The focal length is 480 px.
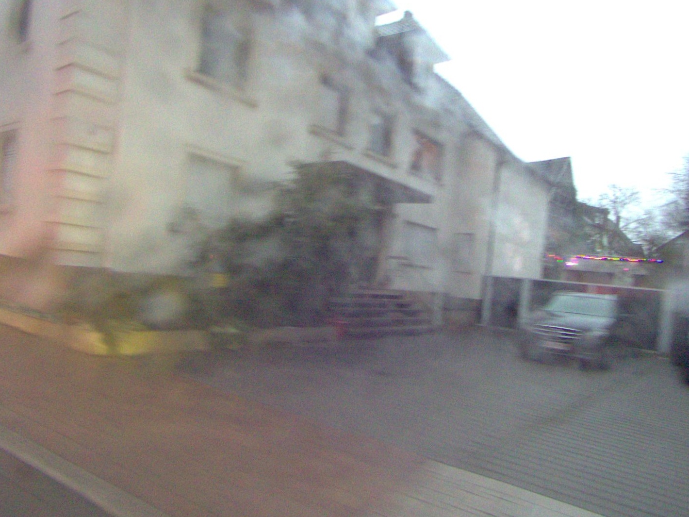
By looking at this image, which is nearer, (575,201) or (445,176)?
(445,176)

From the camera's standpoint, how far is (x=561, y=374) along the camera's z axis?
8.62 meters

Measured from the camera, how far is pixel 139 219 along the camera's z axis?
8.32 meters

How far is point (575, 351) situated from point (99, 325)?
7.89 metres

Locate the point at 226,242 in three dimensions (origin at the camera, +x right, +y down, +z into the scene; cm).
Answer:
(-192, -25, 814)

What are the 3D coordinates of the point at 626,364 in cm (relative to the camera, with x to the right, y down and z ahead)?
(618, 224, 995)

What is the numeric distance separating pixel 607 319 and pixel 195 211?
792 cm

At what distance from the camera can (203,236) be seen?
7557 millimetres

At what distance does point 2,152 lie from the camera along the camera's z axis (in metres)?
9.51

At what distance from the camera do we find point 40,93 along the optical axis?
8209mm

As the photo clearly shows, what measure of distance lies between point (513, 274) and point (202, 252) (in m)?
12.7

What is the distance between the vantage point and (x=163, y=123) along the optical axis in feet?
27.9

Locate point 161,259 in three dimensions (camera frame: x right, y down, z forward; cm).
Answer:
(-316, 3, 862)

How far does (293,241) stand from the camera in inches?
329

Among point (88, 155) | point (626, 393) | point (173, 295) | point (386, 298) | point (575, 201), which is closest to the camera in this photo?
point (173, 295)

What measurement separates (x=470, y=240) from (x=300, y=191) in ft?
28.9

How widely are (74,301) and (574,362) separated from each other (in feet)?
29.0

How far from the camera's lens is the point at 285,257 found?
8.31m

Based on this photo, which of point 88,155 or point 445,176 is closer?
point 88,155

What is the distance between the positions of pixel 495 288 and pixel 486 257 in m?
1.04

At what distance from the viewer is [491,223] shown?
15.7m

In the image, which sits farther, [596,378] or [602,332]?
[602,332]

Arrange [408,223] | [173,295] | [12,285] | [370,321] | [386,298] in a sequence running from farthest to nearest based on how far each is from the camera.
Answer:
[408,223]
[386,298]
[370,321]
[12,285]
[173,295]
